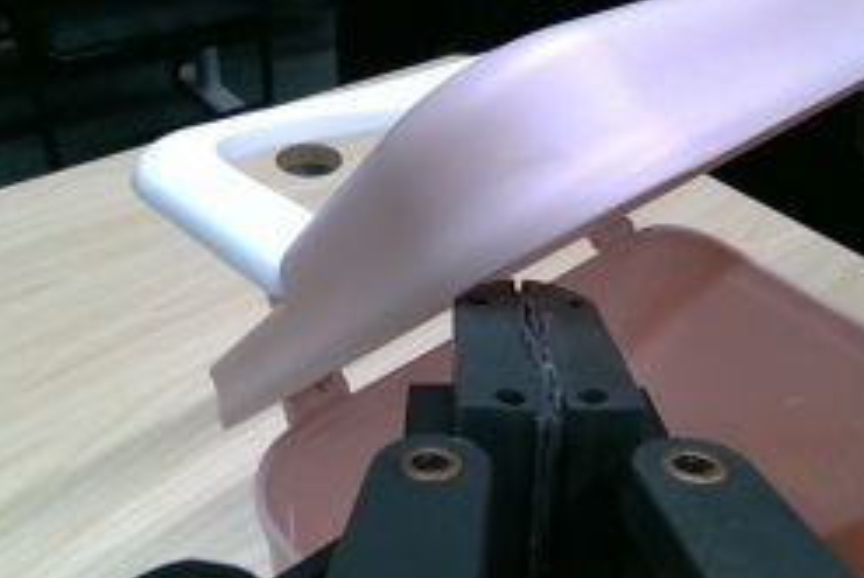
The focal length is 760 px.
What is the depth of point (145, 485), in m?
0.345
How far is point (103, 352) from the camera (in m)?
0.403
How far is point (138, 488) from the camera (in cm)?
34.4
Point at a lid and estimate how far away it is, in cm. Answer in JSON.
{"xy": [606, 106], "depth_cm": 9.3}
